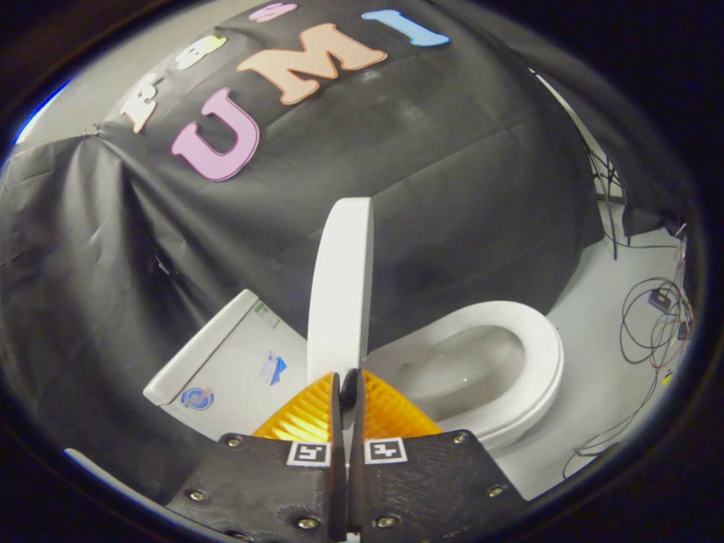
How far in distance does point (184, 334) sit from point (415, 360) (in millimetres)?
622

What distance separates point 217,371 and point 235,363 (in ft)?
0.128

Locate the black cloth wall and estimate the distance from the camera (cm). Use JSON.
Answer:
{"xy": [461, 151], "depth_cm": 54.6}

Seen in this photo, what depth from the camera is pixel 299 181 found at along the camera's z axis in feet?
2.135

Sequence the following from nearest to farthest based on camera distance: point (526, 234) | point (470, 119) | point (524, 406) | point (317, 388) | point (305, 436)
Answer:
point (305, 436), point (317, 388), point (524, 406), point (470, 119), point (526, 234)

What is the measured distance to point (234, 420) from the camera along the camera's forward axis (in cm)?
26.2

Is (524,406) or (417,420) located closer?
(417,420)

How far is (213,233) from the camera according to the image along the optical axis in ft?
2.409

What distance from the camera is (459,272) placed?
68.4cm

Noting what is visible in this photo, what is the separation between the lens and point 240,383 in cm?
31.7

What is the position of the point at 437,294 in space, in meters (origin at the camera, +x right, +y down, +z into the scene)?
(0.230, 0.078, 0.722)

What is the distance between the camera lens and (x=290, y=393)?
37.9 centimetres

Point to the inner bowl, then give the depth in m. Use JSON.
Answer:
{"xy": [461, 369], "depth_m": 0.449}

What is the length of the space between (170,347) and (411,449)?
0.695 m

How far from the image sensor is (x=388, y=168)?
23.70 inches

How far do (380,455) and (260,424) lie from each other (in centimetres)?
34.8

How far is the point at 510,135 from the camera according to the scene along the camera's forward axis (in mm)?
491

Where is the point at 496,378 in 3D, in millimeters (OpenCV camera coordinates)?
(254, 224, 370)

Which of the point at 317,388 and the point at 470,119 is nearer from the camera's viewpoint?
the point at 317,388
